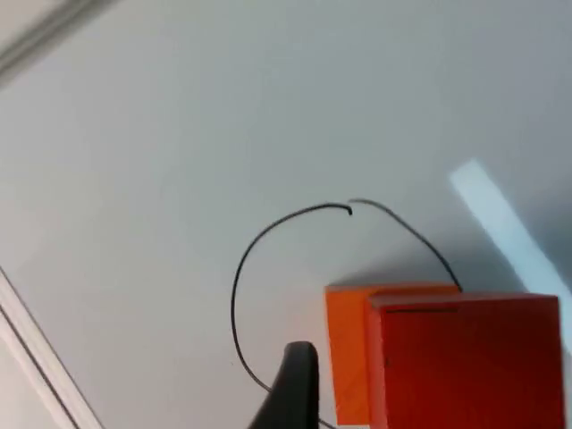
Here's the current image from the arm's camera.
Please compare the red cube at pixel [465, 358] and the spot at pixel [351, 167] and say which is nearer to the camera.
The red cube at pixel [465, 358].
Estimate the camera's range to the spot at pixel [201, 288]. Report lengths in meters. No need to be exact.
0.26 m.
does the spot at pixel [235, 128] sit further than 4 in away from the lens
Yes.
